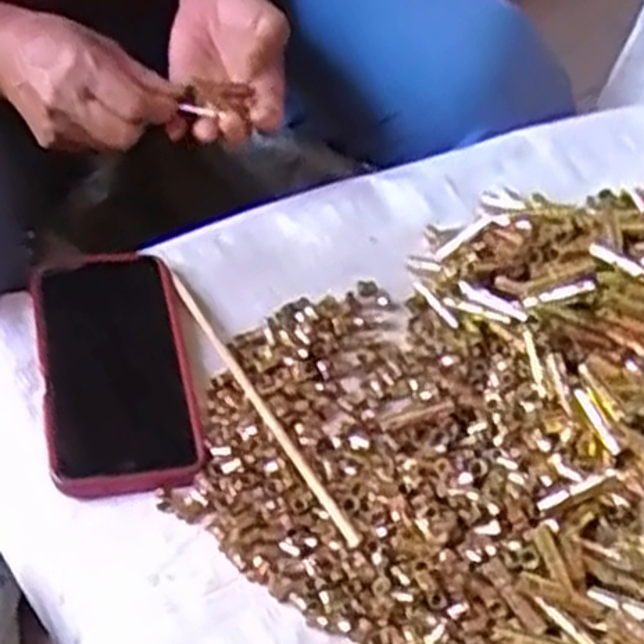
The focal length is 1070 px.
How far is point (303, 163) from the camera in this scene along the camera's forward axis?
80.3 centimetres

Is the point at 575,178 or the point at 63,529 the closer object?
the point at 63,529

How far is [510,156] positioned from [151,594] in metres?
0.386

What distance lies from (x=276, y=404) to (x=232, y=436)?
0.032 metres

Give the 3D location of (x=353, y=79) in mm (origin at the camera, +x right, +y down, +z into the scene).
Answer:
(21, -165, 755)

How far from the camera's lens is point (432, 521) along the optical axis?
0.514 metres

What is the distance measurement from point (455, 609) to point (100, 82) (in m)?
0.362

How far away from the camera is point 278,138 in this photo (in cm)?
79.1

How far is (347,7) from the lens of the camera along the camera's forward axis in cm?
74.2

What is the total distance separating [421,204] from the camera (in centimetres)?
70.5

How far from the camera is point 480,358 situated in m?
0.596

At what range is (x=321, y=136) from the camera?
79.1 cm

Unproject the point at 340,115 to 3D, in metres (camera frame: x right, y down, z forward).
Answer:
(0.012, -0.145, 0.776)

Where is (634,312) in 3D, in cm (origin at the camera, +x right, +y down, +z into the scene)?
(16.4, -0.4, 57.4)

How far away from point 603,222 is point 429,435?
165mm

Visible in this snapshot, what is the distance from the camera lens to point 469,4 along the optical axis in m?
0.747

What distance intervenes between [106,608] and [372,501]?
0.140 meters

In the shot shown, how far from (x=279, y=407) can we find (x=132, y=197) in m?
0.282

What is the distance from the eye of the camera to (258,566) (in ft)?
1.660
